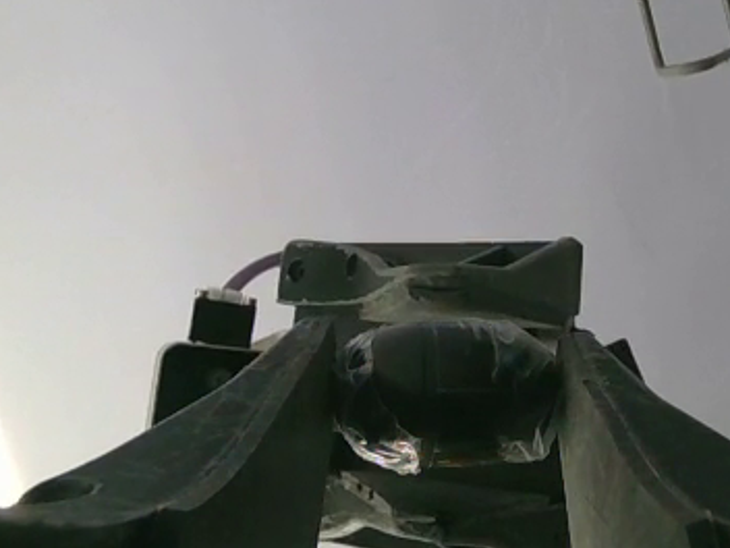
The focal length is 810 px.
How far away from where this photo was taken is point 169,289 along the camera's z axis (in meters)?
0.836

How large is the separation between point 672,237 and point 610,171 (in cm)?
8.6

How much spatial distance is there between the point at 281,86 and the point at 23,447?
0.473 metres

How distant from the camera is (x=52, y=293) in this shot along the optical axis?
861mm

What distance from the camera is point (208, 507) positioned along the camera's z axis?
7.6cm

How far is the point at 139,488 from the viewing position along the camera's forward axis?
7.7 centimetres

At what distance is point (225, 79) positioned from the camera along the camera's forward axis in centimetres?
78.2

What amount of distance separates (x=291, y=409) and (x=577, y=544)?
0.160 feet

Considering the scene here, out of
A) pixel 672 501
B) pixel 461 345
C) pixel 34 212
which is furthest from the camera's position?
pixel 34 212

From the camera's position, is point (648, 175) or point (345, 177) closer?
point (648, 175)

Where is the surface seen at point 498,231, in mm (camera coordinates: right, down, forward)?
(127, -40, 762)

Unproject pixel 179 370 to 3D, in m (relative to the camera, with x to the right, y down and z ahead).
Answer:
(-0.063, 0.033, 0.289)

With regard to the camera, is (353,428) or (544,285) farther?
(544,285)

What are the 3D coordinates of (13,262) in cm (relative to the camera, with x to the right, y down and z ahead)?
(-35.2, -1.2, 86.2)

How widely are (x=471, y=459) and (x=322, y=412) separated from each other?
25 mm

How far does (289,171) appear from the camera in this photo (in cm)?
78.8

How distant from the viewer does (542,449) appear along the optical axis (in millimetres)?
131

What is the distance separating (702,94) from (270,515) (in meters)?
0.704

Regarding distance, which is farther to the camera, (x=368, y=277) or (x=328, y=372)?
(x=368, y=277)

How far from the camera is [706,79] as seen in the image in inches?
27.42

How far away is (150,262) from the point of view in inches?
32.83

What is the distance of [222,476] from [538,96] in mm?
694

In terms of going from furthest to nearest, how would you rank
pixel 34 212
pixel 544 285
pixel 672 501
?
pixel 34 212 → pixel 544 285 → pixel 672 501
